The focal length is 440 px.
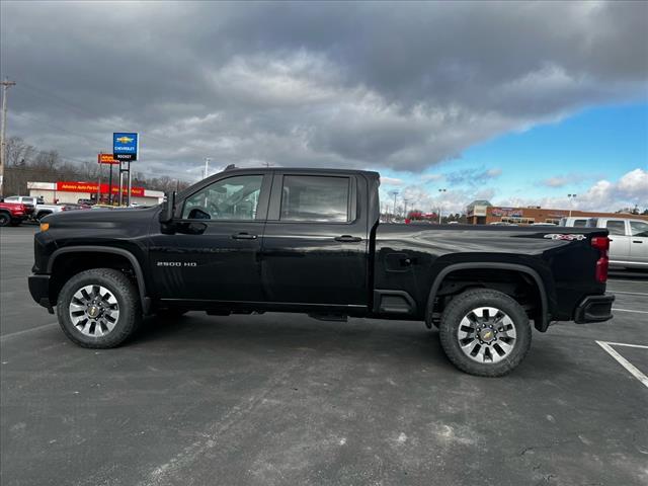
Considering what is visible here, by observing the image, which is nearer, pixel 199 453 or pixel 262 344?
pixel 199 453

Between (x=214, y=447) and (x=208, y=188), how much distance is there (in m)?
2.69

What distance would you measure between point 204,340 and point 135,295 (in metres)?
0.97

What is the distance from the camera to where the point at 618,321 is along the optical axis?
23.0ft

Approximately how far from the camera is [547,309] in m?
4.21

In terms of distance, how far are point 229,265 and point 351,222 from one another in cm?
133

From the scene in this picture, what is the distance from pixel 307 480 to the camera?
251 centimetres

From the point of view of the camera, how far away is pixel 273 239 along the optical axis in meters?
4.41

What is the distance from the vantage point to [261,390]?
3.73m

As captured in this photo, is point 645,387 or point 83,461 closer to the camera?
point 83,461

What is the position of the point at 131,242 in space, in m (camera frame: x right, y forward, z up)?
(-2.04, 4.60, 0.01)

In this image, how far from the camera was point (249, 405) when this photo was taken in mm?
3438

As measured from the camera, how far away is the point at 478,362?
419cm

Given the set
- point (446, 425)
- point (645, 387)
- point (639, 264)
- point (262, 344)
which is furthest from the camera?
point (639, 264)

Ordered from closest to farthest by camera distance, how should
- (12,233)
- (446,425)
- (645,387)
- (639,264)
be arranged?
(446,425) → (645,387) → (639,264) → (12,233)

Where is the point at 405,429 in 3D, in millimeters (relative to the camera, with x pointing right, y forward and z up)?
(585, 3127, -1341)

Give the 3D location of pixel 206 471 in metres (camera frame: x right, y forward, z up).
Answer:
(-0.70, 2.58, -1.35)

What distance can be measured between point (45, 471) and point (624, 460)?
3589 mm

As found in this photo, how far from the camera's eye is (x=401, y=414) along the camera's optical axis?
132 inches

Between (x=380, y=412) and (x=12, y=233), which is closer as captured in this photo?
(x=380, y=412)

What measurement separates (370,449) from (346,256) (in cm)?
192

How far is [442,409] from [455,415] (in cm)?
12

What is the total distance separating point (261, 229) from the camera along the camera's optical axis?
4469 millimetres
